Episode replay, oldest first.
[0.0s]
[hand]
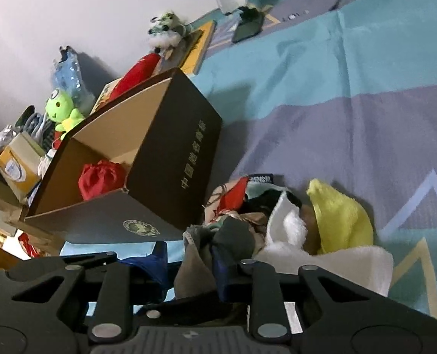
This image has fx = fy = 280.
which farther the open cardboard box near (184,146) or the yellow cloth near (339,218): open cardboard box
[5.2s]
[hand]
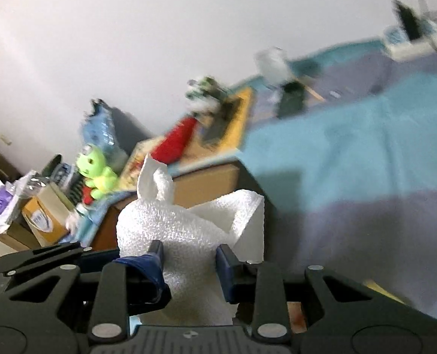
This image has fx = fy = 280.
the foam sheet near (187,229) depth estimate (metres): 0.16
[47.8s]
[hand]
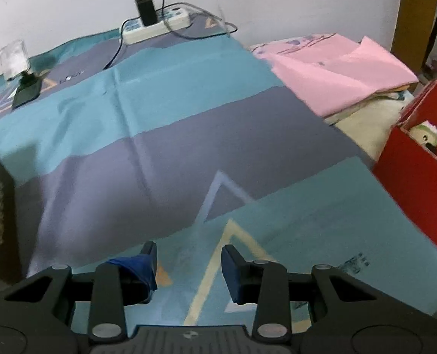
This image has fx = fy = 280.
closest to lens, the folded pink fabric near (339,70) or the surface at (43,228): surface at (43,228)
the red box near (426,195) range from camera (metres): 0.31
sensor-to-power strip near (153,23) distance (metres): 0.54
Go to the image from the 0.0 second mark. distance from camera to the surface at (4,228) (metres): 3.03
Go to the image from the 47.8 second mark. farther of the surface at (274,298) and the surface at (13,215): surface at (13,215)
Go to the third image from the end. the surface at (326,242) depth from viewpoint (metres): 0.19
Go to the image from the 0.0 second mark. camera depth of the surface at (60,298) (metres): 0.07
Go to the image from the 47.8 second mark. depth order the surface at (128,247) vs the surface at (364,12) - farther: surface at (364,12)
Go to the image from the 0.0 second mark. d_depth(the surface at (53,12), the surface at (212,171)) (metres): 0.34
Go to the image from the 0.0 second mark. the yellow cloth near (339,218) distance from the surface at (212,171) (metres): 0.20
